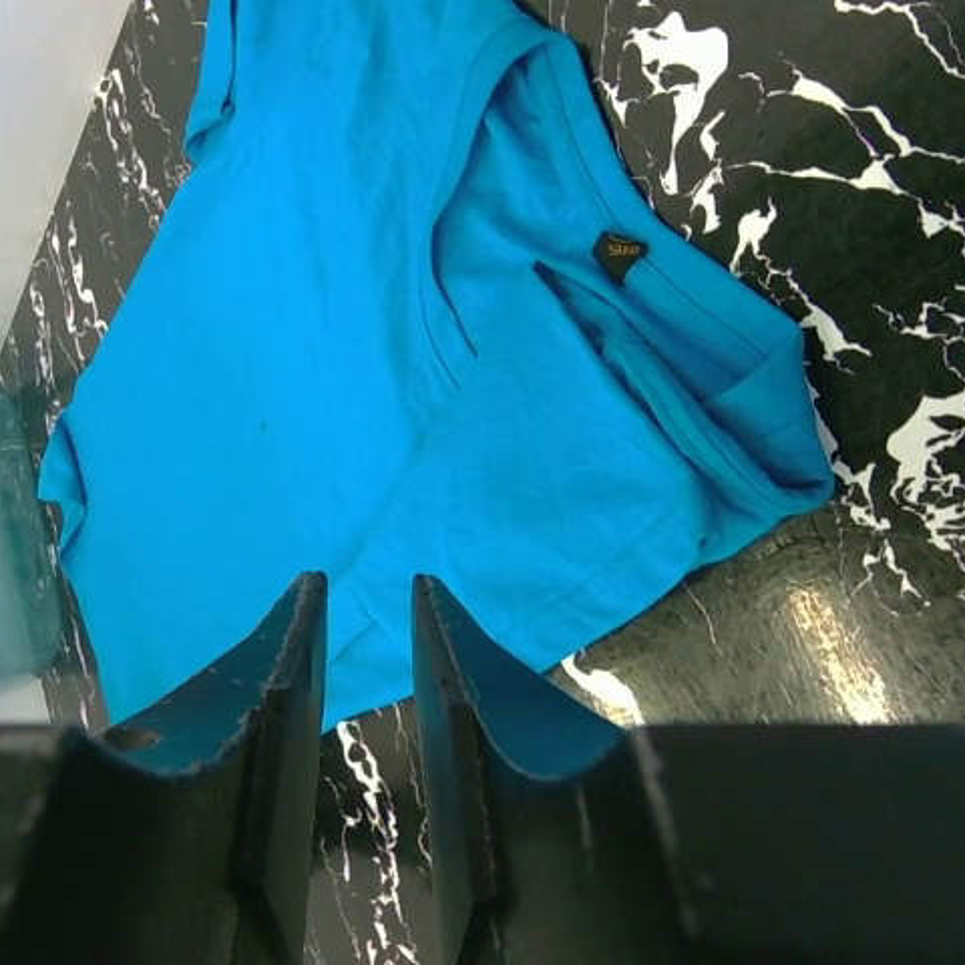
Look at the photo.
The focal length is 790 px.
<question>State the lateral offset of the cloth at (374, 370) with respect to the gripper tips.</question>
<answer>From here, 0.2 centimetres right.</answer>
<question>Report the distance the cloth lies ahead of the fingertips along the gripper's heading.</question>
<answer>Still 20.4 centimetres.</answer>
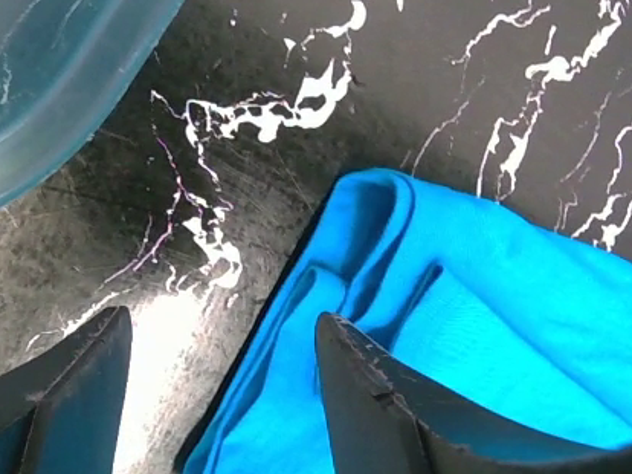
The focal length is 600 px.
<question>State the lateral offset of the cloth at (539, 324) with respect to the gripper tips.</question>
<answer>From here, 13.5 centimetres right.</answer>
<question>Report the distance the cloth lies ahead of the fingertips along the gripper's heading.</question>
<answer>Still 6.1 centimetres.</answer>
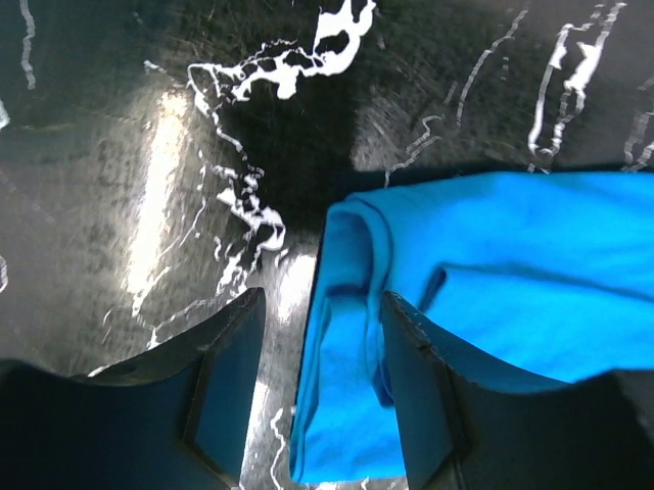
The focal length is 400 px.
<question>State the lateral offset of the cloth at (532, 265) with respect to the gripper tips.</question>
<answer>From here, 8.8 centimetres right.</answer>
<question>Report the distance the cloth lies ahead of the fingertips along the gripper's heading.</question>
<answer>Still 2.2 centimetres.</answer>
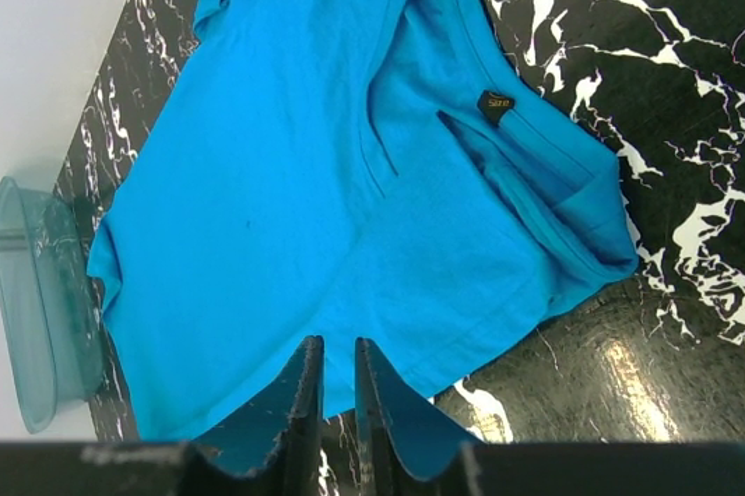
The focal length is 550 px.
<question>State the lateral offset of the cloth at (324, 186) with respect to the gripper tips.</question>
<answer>From here, 1.0 centimetres left.</answer>
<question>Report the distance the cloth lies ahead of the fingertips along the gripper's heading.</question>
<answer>Still 21.2 centimetres.</answer>
